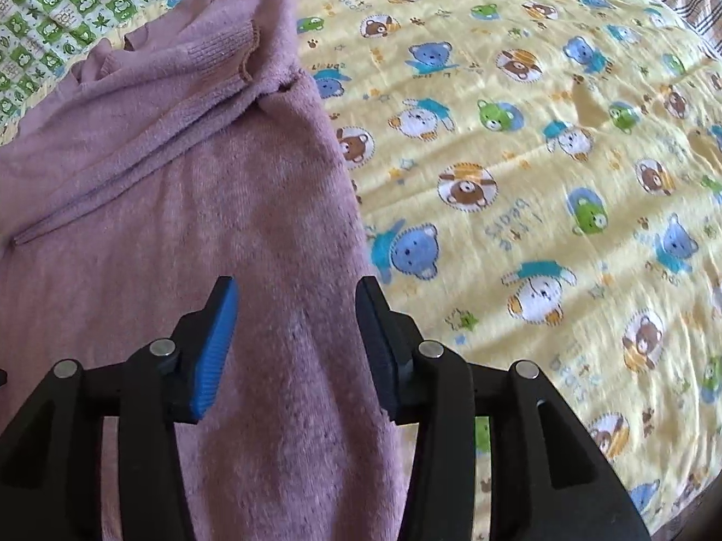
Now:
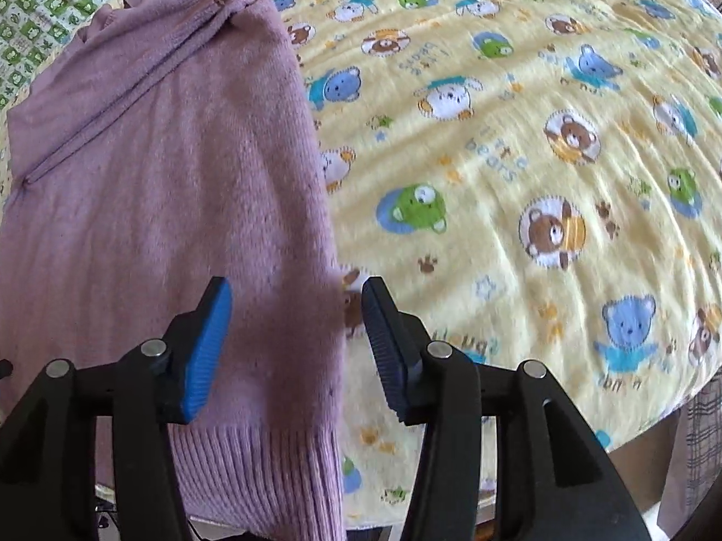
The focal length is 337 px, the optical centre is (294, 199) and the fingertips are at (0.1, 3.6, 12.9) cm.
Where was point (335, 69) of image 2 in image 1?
[405, 222]
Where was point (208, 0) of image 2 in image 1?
[231, 72]
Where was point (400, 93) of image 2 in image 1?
[486, 276]
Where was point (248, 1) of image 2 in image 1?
[283, 81]
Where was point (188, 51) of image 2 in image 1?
[204, 134]
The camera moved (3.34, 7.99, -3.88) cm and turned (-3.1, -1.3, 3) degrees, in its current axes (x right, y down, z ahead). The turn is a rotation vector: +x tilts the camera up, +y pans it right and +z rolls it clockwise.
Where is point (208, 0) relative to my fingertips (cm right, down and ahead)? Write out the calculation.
Match in image 1: (231, 72)
Lens distortion: too large to triangulate
Estimated depth ≈ 26.4 cm
Right of the camera ≈ -7.9 cm
Down from the camera ≈ -18.3 cm
From the fingertips = (right, down, depth) − fingertips = (-7.9, -18.3, 26.4) − (0.1, 3.6, 12.9) = (-8.0, -21.9, 13.5) cm
Between the fingers? no
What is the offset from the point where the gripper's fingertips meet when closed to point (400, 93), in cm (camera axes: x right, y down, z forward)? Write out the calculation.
Match in image 1: (486, 276)
Lens distortion: too large to triangulate
Estimated depth ≈ 16.7 cm
Right of the camera ≈ 5.6 cm
Down from the camera ≈ -5.6 cm
From the fingertips = (right, down, depth) − fingertips = (5.6, -5.6, 16.7) − (0.1, 3.6, 12.9) = (5.5, -9.2, 3.8) cm
Between the fingers? no
